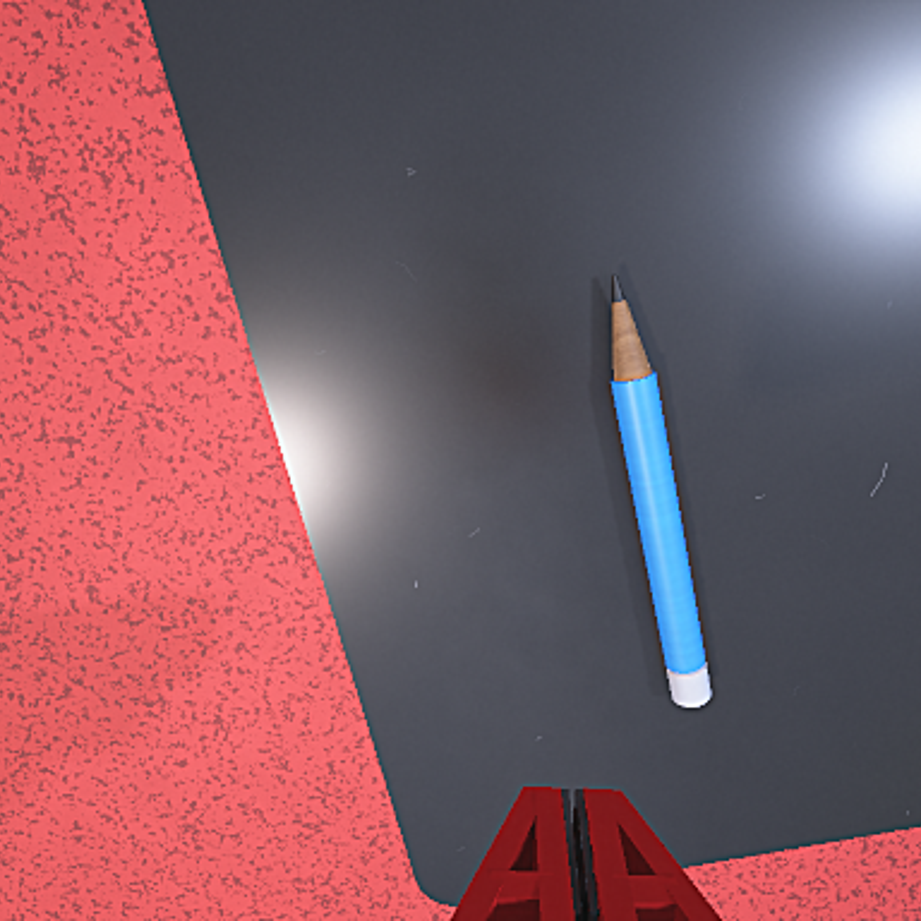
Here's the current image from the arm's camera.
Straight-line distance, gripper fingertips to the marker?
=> That's about 10.9 cm.
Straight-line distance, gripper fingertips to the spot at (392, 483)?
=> That's about 12.1 cm.
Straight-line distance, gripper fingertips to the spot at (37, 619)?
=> That's about 18.6 cm.
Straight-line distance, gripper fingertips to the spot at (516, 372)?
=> That's about 12.1 cm.
